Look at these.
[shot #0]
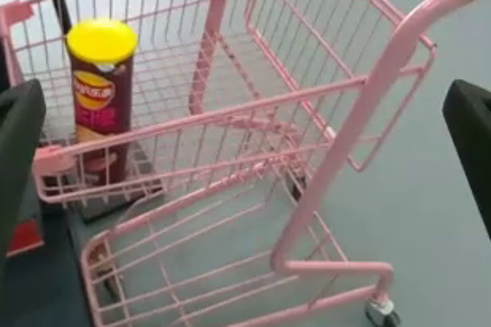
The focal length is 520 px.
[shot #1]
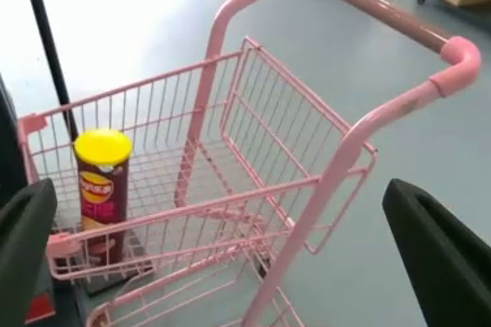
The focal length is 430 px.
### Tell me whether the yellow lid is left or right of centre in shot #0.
left

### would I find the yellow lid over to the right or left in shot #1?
left

